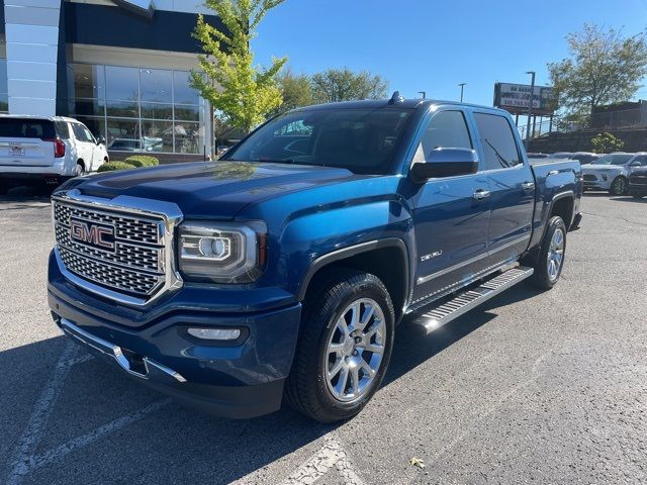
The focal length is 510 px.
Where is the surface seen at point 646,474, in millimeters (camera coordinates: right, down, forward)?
(1685, 1210, 2654)

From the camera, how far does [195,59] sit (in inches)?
867

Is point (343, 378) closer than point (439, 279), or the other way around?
point (343, 378)

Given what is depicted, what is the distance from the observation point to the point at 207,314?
2367mm

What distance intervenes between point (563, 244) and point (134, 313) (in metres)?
5.41

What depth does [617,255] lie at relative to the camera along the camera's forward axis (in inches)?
326

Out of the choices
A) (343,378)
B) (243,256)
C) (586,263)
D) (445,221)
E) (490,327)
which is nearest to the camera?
(243,256)

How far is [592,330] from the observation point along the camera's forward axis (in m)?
4.75

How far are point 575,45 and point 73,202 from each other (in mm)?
51723

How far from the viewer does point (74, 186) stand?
10.3 ft

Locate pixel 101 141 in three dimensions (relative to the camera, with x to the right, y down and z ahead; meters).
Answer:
(-6.73, -3.05, 15.42)

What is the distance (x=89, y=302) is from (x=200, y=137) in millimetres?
21706

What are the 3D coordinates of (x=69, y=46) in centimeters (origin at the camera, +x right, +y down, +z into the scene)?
(-1025, -789, 2052)

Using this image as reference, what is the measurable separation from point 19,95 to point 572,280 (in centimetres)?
1984

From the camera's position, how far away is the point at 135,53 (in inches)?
853

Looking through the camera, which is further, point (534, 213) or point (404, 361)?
point (534, 213)

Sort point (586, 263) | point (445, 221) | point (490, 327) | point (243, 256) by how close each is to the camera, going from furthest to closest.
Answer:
point (586, 263)
point (490, 327)
point (445, 221)
point (243, 256)

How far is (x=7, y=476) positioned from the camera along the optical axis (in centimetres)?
252

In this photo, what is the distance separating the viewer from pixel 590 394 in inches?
139

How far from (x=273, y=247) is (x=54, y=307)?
66.9 inches

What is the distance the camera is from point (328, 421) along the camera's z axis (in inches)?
116

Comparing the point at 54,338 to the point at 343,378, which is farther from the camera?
the point at 54,338

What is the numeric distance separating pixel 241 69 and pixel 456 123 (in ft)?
42.3
